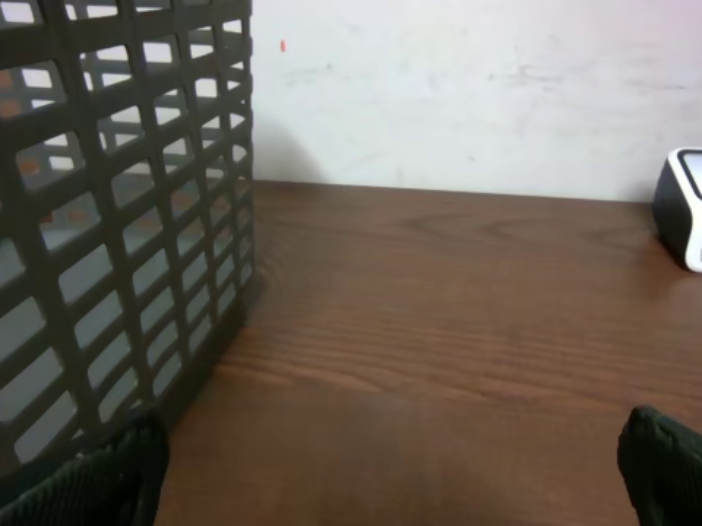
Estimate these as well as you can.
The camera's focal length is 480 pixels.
Which one is more in the foreground, point (648, 290) or point (43, 471)?
point (43, 471)
How far does point (692, 197) lie from the point of view of this shot? [cm] A rough figure will do. Don't use digits.
forty-two centimetres
Point (686, 482) and point (581, 130): which one is nearer to the camera?
point (686, 482)
I'm trying to figure out if point (578, 393) or point (89, 463) is closer to the camera. Which?
point (89, 463)
